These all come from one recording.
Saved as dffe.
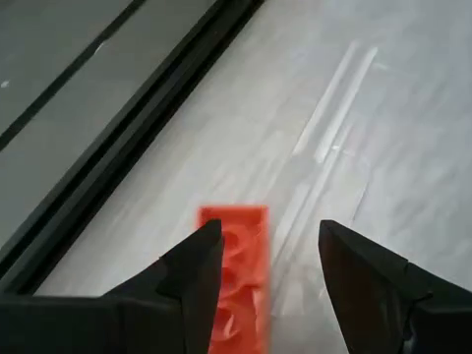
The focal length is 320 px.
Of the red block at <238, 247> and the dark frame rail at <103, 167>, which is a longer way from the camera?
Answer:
The dark frame rail.
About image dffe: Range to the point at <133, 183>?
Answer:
186 millimetres.
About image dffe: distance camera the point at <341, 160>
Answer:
176 millimetres.
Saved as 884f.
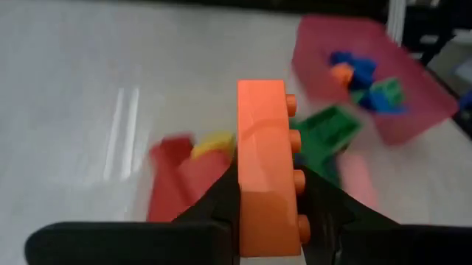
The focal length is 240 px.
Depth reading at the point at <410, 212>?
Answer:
240 millimetres.
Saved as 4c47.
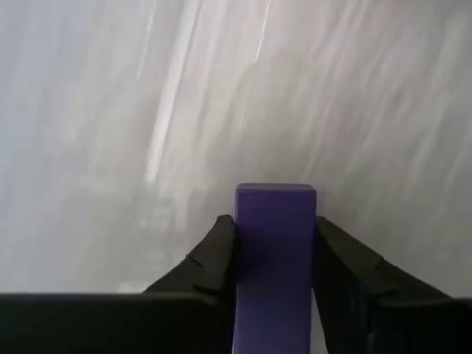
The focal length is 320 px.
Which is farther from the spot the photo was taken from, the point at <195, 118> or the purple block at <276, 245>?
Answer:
The point at <195, 118>.
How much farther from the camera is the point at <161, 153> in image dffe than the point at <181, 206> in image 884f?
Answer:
48 millimetres.
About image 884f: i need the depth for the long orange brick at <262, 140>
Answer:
90 millimetres.
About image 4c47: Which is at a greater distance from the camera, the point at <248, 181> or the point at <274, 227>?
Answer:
The point at <248, 181>.
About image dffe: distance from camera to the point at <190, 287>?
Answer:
66 millimetres.
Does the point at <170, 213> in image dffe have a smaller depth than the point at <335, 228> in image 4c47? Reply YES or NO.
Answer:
NO.
